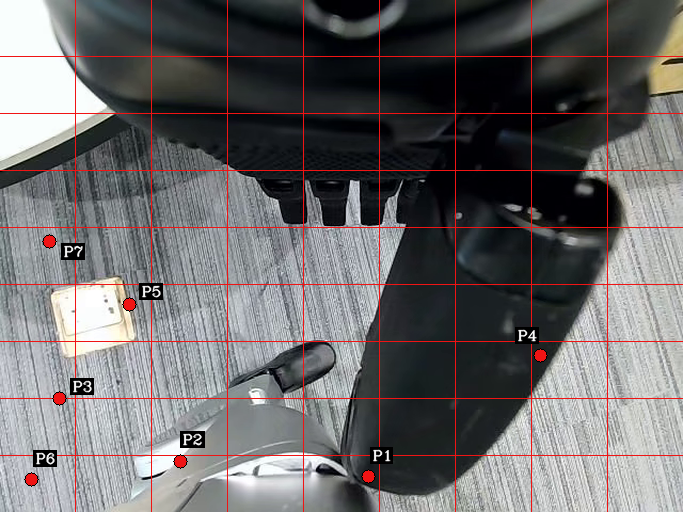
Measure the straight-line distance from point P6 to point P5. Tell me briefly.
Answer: It comes to 0.323 metres.
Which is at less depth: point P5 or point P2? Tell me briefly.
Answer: Looks like point P2.
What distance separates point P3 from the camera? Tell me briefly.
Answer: 0.538 metres from the camera.
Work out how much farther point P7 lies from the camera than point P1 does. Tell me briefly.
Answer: Roughly 0.468 metres.
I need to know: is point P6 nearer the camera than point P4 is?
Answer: No.
